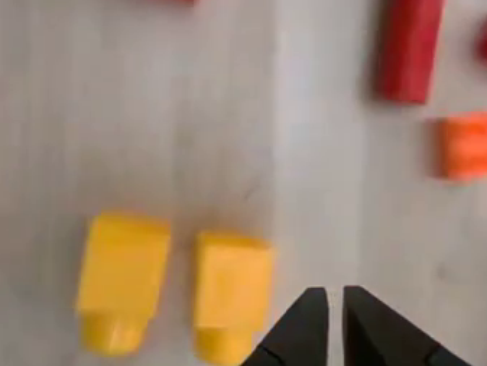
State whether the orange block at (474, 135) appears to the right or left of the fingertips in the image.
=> Right.
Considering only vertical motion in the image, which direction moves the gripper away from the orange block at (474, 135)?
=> Down.
